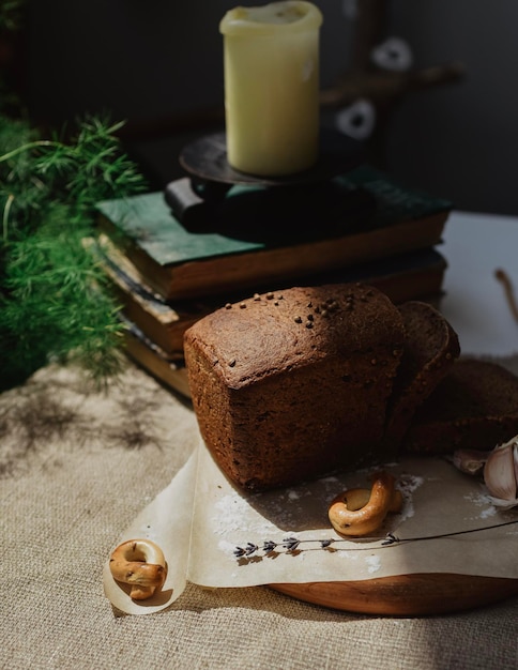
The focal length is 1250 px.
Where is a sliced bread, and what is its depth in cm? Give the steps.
Position in the image: (419, 365)
Opposite edges: (391, 450), (436, 309)
Apparent size = sqrt((436 - 391)^2 + (450 - 309)^2) = 148 px
Real size ≈ 9.1 cm
Depth = focal length * real size / apparent size = 1250 * 9.1 / 148 = 76.9 cm
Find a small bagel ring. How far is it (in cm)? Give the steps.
Position in the image: (365, 506)
Opposite edges: (333, 526), (395, 489)
Apparent size = sqrt((395 - 333)^2 + (526 - 489)^2) = 72 px
Real size ≈ 4.2 cm
Depth = focal length * real size / apparent size = 1250 * 4.2 / 72 = 72.9 cm
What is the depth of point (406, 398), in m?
0.77
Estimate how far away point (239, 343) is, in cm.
74.5
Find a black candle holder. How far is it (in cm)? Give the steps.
Position in the image: (261, 189)
Opposite edges: (165, 196), (364, 194)
Apparent size = sqrt((364 - 165)^2 + (196 - 194)^2) = 199 px
Real size ≈ 14.2 cm
Depth = focal length * real size / apparent size = 1250 * 14.2 / 199 = 89.2 cm
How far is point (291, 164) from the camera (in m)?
0.87
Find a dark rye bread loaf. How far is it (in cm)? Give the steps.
Position in the image: (295, 382)
Opposite edges: (203, 436), (400, 318)
Apparent size = sqrt((400 - 203)^2 + (436 - 318)^2) = 230 px
Real size ≈ 13.8 cm
Depth = focal length * real size / apparent size = 1250 * 13.8 / 230 = 75.0 cm
